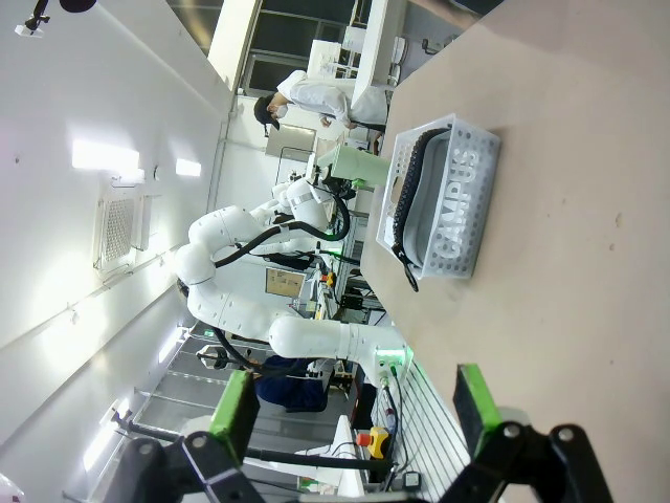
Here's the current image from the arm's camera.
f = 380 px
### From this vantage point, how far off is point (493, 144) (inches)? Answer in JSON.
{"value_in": 17.6}

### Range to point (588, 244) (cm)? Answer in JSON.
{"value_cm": 27.5}

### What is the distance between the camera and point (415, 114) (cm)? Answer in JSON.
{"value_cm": 86.1}

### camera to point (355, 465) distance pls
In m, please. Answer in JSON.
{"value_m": 0.698}

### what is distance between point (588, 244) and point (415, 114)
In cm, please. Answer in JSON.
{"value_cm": 67.6}

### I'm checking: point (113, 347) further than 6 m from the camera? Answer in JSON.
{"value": false}

